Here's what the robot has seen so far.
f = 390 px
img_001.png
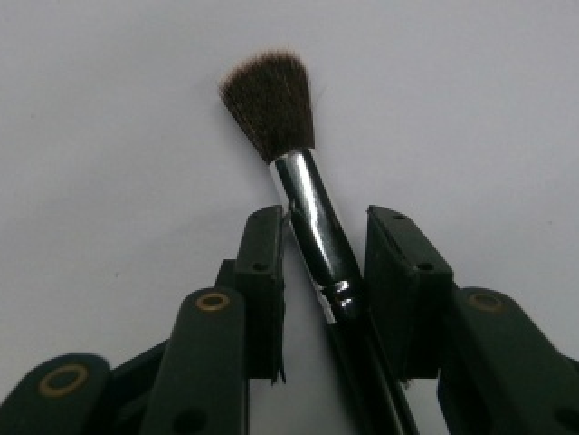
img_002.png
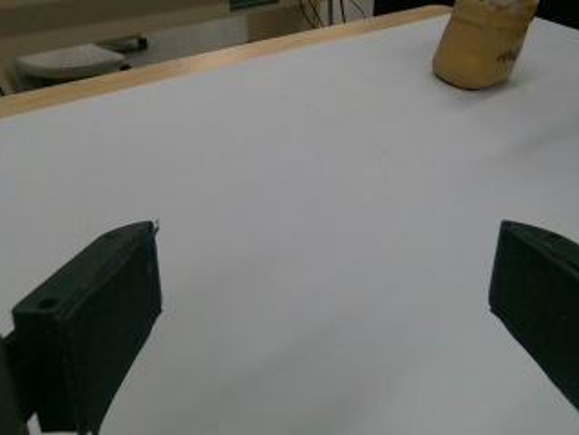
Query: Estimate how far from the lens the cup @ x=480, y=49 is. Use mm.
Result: 373
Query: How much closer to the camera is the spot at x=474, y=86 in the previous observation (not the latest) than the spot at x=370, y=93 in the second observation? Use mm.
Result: 265
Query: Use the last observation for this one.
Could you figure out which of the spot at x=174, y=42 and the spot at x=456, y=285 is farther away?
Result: spot at x=174, y=42
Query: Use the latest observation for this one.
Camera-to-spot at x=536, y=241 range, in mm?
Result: 84
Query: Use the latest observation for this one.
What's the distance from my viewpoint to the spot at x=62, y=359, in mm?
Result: 61
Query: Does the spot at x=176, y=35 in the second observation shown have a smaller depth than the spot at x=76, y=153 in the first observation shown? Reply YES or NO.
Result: NO
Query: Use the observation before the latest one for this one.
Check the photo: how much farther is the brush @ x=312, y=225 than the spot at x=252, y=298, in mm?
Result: 21
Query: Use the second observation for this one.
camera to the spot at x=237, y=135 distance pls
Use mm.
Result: 333
